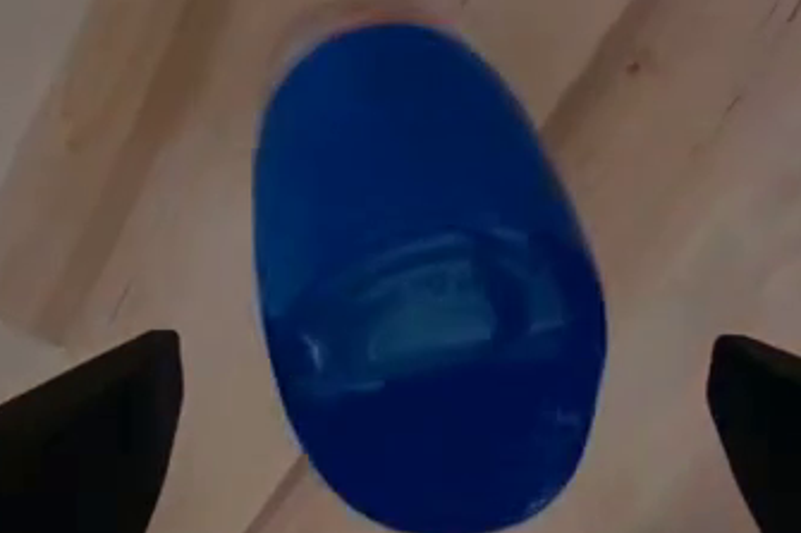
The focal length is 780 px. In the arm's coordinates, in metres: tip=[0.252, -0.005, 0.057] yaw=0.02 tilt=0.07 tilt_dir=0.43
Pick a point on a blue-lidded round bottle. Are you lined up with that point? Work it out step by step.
Blue-lidded round bottle: at (429, 316)
Spot straight below the gripper: (462, 376)
Gap right in the picture: about -0.008 m
Gap up in the picture: about 0.018 m
Picture right, in the arm's axes = (cos(yaw), sin(yaw)) = (cos(0.02), sin(0.02)) = (1.000, 0.020)
Picture up, in the arm's axes = (-sin(yaw), cos(yaw)) = (-0.020, 1.000)
Move = gap right * picture right + gap up * picture up = -0.008 * (1.000, 0.020) + 0.018 * (-0.020, 1.000) = (-0.008, 0.018) m
Target = tip + move = (0.252, -0.005) + (-0.008, 0.018) = (0.244, 0.013) m
Distance to move = sqrt((-0.008)^2 + 0.018^2) = 0.01970 m
Lined up (within 0.02 m)? 0.01970 < 0.02, so yes
